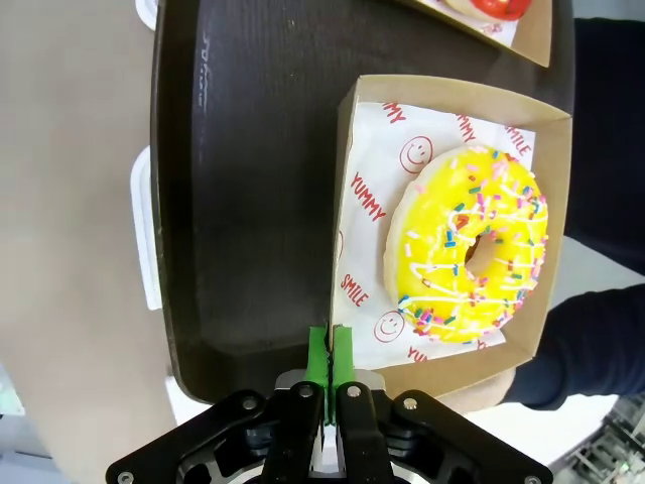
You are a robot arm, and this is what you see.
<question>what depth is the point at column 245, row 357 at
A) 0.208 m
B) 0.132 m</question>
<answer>A</answer>
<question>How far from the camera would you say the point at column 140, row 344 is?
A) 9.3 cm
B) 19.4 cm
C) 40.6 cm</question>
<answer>C</answer>
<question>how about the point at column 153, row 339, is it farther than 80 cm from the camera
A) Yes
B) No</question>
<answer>B</answer>
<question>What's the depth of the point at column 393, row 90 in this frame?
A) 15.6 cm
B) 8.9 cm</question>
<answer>A</answer>
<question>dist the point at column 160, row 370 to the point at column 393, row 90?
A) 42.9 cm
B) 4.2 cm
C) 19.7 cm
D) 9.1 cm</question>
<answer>A</answer>
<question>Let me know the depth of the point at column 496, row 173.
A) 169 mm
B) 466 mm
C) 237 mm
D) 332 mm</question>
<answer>A</answer>
